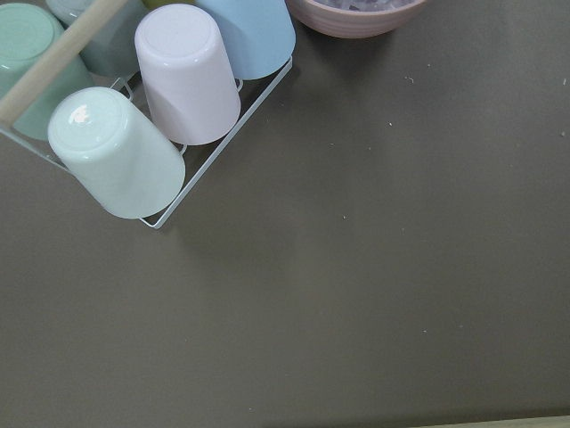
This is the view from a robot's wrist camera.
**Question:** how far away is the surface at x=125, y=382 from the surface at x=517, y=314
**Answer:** 38.3 cm

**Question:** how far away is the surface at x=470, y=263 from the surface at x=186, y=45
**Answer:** 32.6 cm

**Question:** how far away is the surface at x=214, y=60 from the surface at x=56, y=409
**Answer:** 34.8 cm

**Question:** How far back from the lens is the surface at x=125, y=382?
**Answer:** 39.1 cm

